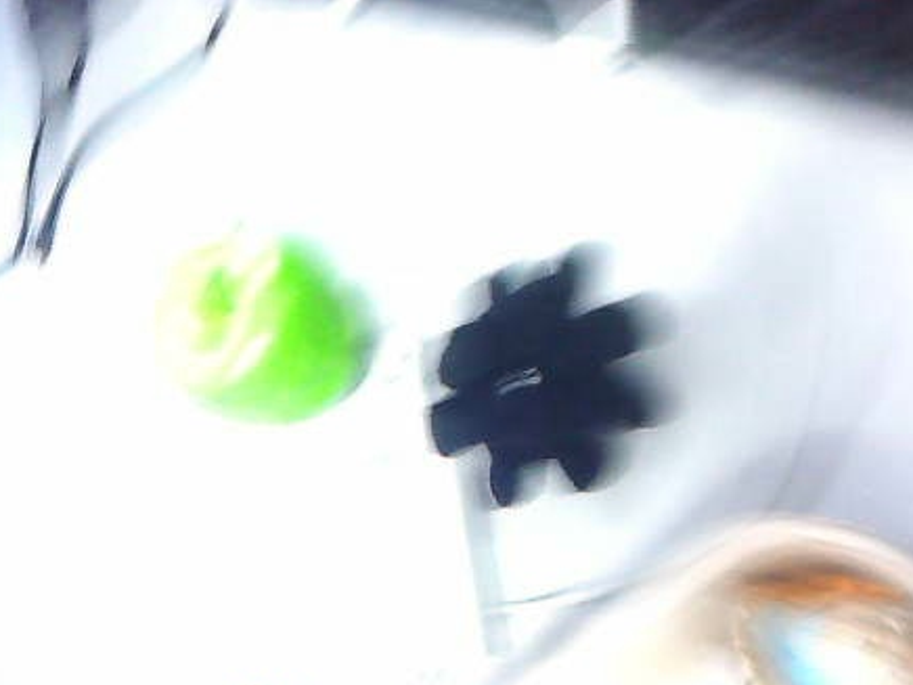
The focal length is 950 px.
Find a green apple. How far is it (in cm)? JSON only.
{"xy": [260, 332], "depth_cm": 32.6}
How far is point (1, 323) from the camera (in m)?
0.48
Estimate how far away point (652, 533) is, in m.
0.32
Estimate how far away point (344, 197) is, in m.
0.41
